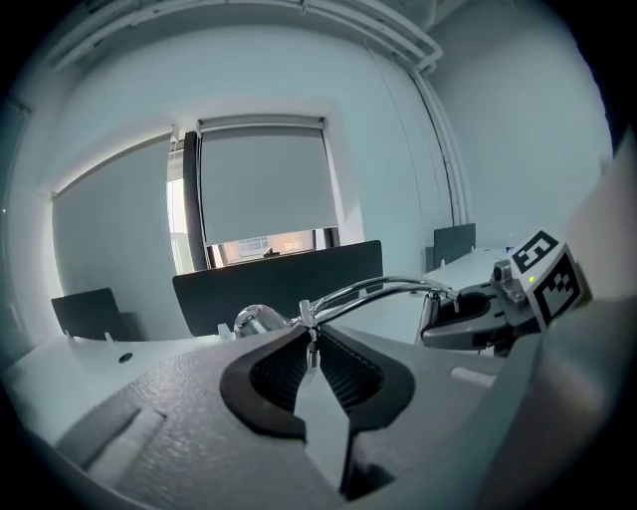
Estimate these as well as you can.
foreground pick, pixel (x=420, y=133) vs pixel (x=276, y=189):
pixel (x=276, y=189)
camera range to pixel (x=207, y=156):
0.59 m
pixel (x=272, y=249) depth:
1.08 m
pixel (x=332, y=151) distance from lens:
0.77 m
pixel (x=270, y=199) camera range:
0.72 m
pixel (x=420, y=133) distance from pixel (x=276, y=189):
1.20 m
